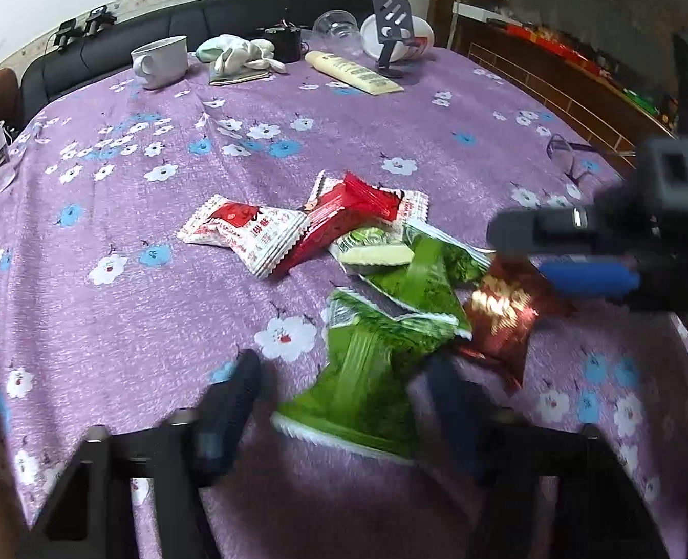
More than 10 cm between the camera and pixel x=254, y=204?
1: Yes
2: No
1
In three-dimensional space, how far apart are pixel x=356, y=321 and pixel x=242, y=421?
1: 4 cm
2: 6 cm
2
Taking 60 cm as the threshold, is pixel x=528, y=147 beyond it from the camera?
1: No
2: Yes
1
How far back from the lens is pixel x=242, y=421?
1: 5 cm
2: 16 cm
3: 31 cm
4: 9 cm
4
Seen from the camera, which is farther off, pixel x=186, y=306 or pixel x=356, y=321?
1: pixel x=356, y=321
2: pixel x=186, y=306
2
